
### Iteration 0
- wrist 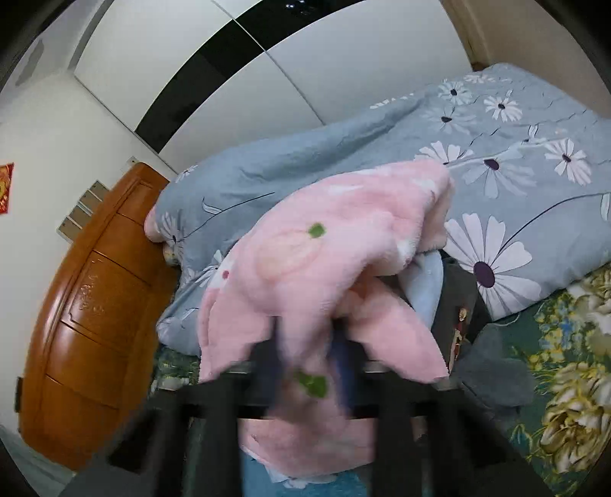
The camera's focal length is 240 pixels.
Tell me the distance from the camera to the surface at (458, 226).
About 37.1 centimetres from the camera.

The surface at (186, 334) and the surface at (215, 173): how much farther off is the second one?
by 23.0 centimetres


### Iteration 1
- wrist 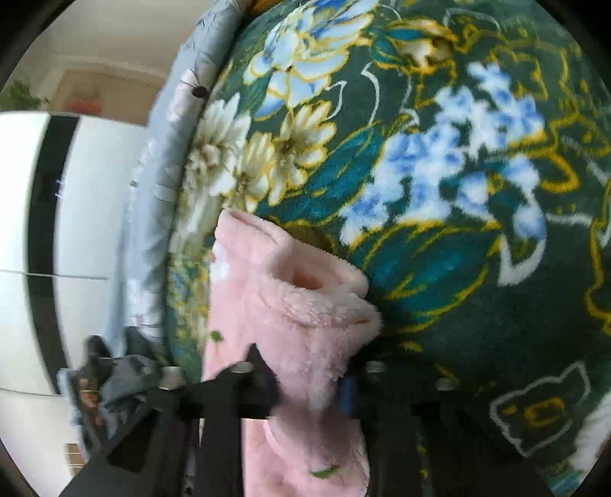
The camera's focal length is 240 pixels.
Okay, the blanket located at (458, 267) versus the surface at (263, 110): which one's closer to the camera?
The blanket located at (458, 267) is closer to the camera.

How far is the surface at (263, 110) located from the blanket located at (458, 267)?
roughly 20.6 centimetres

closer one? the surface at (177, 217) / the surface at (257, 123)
The closer one is the surface at (257, 123).


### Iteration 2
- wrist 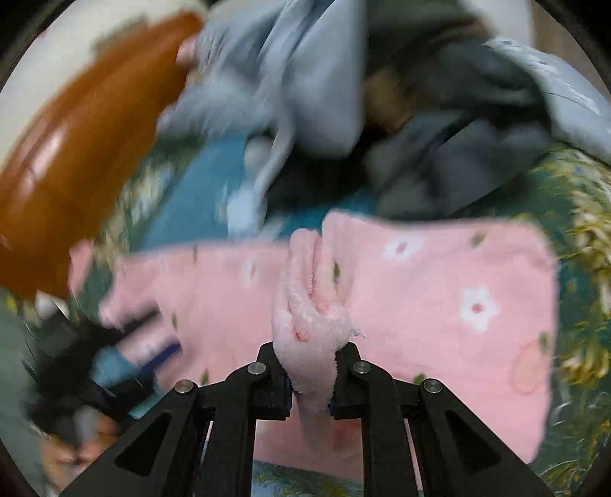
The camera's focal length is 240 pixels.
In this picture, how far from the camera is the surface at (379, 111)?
Depth: 18.9 centimetres.


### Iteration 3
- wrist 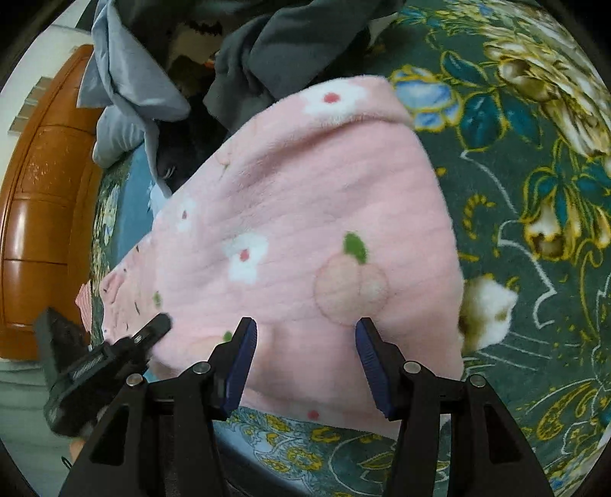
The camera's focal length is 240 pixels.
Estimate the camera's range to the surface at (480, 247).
11.7 centimetres.


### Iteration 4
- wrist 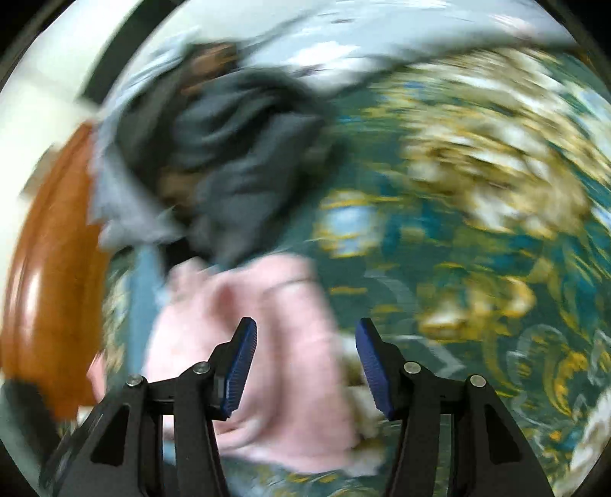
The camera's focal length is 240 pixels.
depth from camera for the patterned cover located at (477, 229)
Somewhere near 16.5 centimetres.

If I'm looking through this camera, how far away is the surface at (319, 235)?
25.4 centimetres or so.

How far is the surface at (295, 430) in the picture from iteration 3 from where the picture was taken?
That's 17.1 centimetres.


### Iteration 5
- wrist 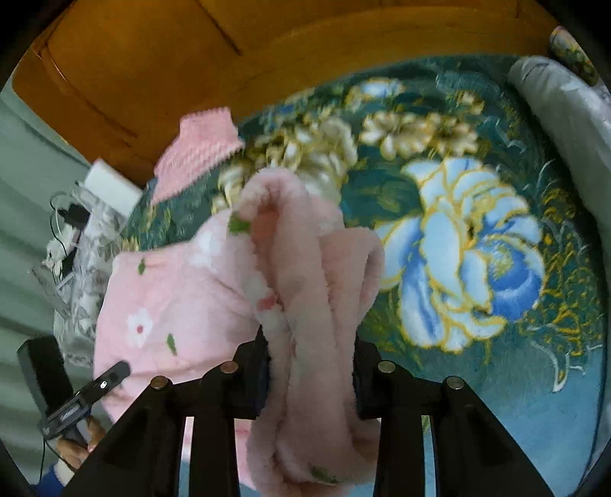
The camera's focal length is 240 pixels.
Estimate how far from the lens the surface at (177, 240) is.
Estimated at 31.4 centimetres.

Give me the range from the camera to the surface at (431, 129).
Somewhere near 21.5 centimetres.

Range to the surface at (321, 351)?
The camera is 8.2 centimetres from the surface at (321, 351).

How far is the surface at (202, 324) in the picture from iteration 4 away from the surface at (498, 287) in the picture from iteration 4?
roughly 24.9 centimetres

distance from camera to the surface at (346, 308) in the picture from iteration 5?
Approximately 9.6 centimetres.

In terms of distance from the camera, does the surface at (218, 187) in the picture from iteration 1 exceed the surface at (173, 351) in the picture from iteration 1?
no

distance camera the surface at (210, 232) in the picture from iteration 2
Its depth is about 33.6 centimetres.

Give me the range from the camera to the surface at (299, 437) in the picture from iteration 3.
16.9 centimetres from the camera.

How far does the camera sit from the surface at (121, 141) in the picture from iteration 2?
That's 66.2 centimetres.

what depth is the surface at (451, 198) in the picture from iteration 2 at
Approximately 17.3 centimetres.

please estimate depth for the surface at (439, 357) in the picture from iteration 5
It's about 15.7 centimetres away.

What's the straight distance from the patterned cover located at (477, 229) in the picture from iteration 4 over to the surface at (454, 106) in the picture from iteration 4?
Estimated: 17.7 centimetres.

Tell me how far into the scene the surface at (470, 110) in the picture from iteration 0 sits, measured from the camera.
It's about 52.5 centimetres away.

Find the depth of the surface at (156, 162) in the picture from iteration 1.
I'd say 30.6 centimetres.

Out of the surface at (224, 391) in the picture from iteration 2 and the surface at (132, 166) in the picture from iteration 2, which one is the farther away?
The surface at (132, 166) in the picture from iteration 2.

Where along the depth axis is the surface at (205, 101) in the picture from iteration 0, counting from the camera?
101.1 centimetres from the camera.

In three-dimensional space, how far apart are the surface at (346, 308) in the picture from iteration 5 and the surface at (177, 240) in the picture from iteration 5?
Estimated: 30.6 centimetres.

